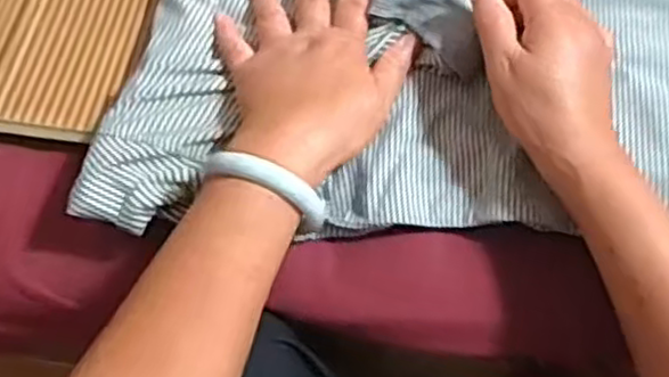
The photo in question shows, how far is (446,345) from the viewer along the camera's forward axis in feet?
1.549

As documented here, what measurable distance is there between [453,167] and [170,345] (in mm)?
190

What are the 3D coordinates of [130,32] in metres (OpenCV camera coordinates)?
(-0.144, -0.113, 0.571)

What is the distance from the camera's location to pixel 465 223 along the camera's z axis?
0.468m

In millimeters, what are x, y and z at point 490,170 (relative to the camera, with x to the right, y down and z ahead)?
(96, -11, 469)

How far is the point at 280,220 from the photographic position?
0.432 meters

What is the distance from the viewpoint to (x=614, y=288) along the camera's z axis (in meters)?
0.400

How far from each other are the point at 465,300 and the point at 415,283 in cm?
3.2

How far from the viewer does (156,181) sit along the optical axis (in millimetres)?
486

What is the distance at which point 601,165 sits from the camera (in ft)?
1.343

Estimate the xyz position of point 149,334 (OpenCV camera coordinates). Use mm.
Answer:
(-89, 70, 409)

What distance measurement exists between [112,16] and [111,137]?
0.417 ft

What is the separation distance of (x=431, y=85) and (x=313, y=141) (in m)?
0.100

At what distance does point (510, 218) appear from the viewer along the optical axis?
458 mm

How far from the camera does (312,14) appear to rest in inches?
20.17

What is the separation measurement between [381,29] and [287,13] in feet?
0.232

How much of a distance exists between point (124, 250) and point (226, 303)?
12.4 cm

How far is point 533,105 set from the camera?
0.424 metres
